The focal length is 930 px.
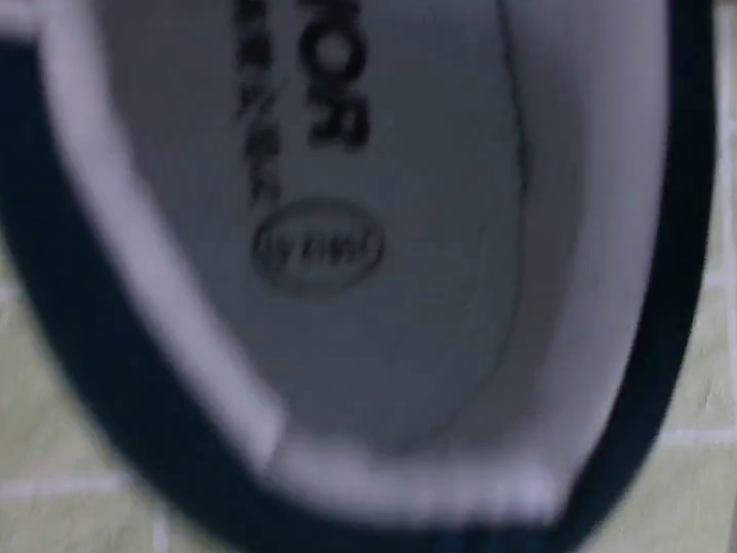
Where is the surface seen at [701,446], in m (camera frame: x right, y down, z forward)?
(0.088, 0.045, 0.241)

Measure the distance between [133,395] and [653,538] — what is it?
198 millimetres

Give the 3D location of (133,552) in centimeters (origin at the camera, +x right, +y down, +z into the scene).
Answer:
(-5.1, 6.1, 21.2)

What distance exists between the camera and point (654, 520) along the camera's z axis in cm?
23.7

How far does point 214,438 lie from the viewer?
71mm

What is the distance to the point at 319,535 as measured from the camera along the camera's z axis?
0.071 meters

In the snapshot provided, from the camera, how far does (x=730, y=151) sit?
245mm

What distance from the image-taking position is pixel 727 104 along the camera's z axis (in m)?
0.246

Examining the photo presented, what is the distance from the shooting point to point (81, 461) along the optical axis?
0.691 feet

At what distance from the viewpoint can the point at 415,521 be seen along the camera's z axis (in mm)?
71

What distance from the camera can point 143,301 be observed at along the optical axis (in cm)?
7.1

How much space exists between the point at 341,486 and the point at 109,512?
0.509 ft

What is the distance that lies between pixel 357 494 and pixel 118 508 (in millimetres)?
155

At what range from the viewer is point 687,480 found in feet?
0.786

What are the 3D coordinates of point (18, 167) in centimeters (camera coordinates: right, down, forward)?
(-2.5, -0.8, 7.1)
